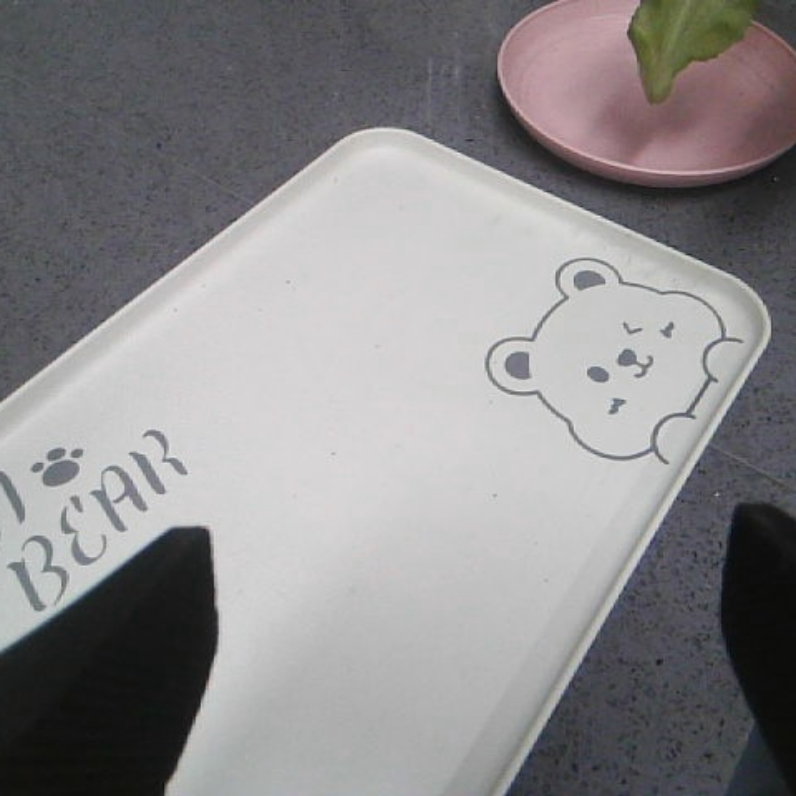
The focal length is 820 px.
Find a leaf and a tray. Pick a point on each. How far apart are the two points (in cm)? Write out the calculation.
Leaf: at (685, 35), depth ~ 42.2 cm
Tray: at (370, 417), depth ~ 37.8 cm
Gap across the image ~ 24.8 cm
Depth gap = 42.2 - 37.8 = 4.4 cm
Total distance = sqrt(gap across the image**2 + depth gap**2) = sqrt(24.8**2 + 4.4**2) = 25.2 cm
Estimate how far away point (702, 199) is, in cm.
48.1
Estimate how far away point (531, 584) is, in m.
0.33
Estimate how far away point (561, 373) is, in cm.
39.6
